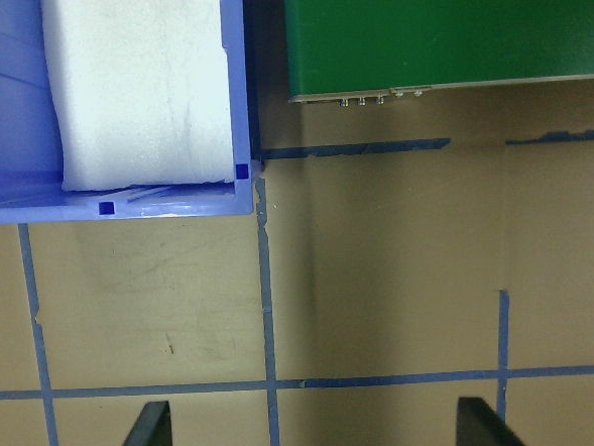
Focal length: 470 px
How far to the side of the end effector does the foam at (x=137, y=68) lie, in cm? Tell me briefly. 13.4 cm left.
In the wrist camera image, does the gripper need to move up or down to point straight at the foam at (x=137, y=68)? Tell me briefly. Up, in its own frame.
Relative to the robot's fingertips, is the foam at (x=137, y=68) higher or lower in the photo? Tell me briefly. The foam at (x=137, y=68) is higher in the photo.
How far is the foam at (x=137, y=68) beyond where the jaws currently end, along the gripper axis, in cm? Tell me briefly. Still 27.1 cm.
